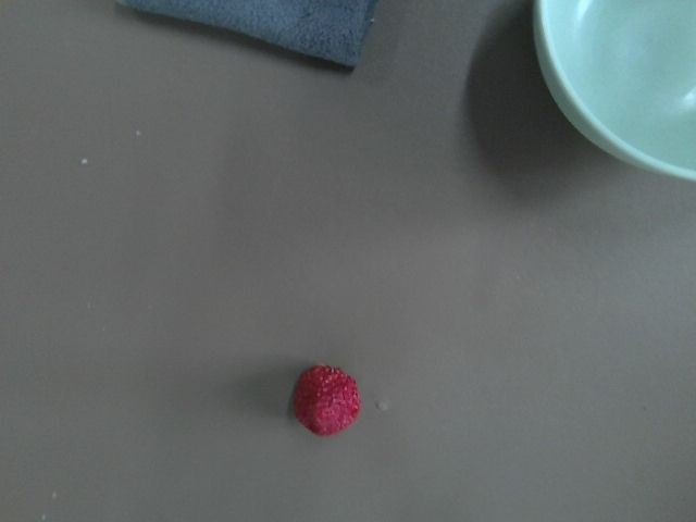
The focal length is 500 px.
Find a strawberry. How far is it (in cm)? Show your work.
Position in the image: (327, 396)
Endpoints: (327, 365), (327, 435)
Span in the image = 435 - 365 = 70 px
Actual span ~ 3.1 cm
Depth = focal length * actual span / span in the image = 500 * 3.1 / 70 = 22.1 cm
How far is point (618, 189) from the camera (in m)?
0.23
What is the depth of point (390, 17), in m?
0.24
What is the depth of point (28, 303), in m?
0.26
